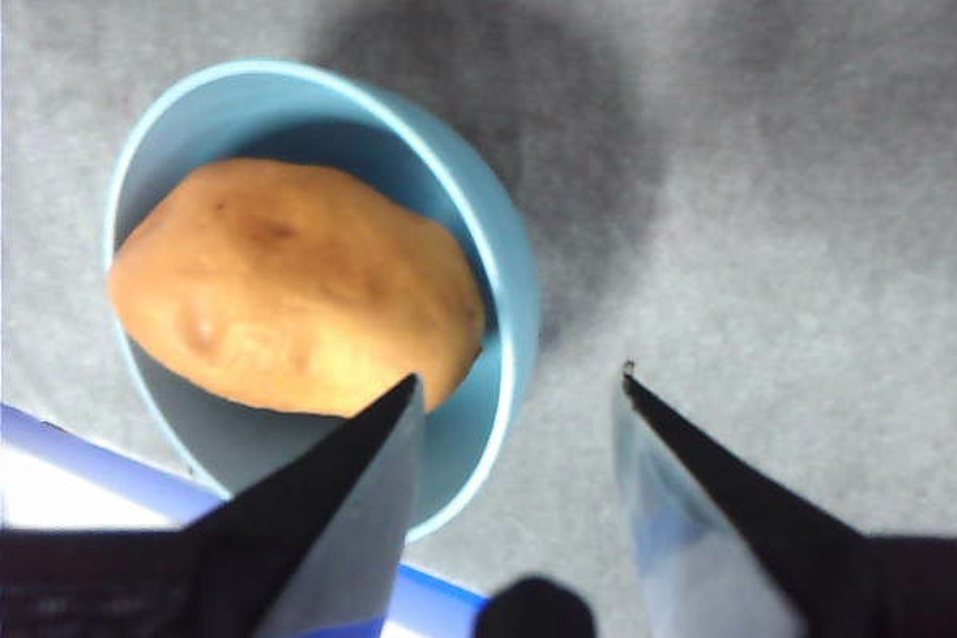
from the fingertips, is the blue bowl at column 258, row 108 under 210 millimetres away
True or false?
True.
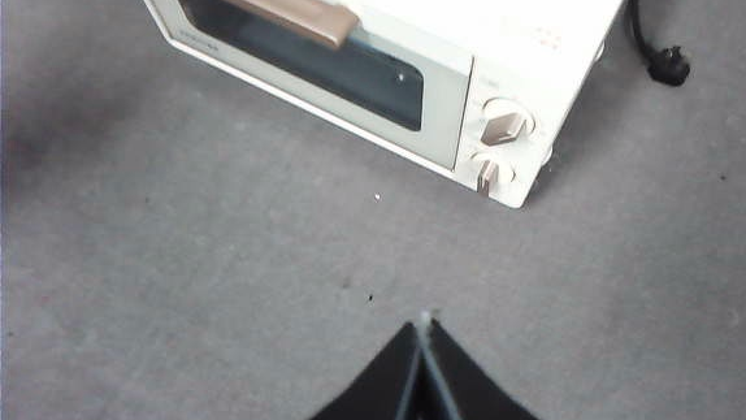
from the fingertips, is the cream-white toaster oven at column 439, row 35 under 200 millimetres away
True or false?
False.
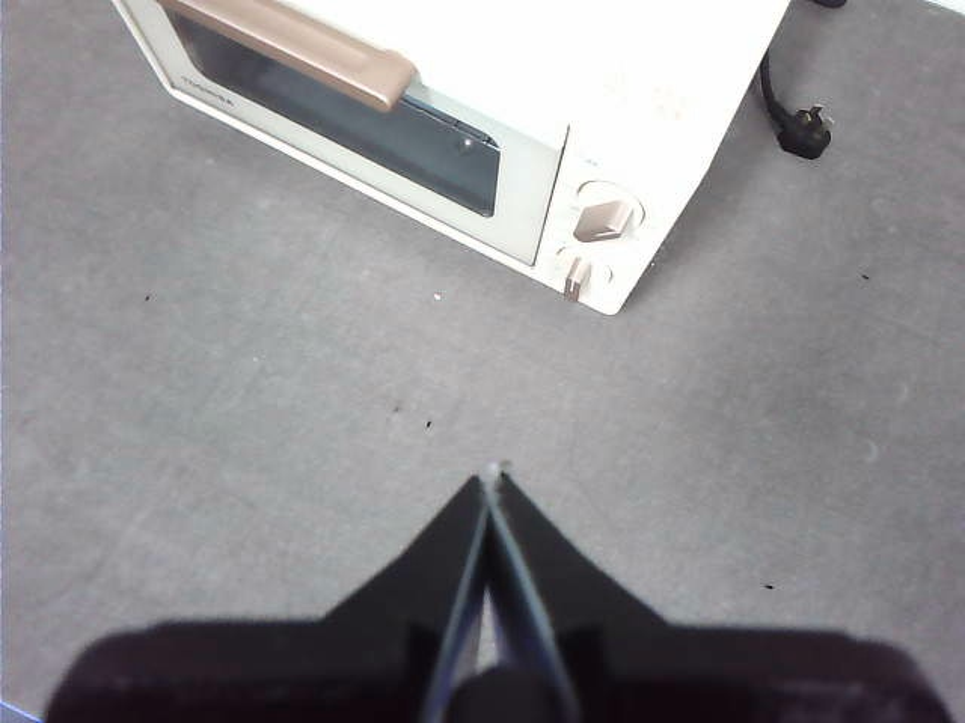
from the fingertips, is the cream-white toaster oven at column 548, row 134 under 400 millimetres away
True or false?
True.
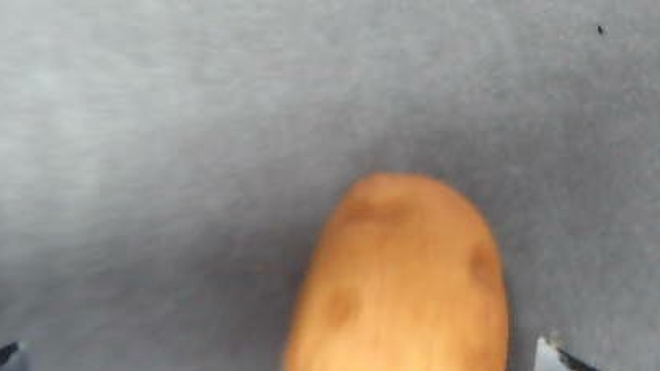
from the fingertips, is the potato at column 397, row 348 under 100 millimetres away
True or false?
True.
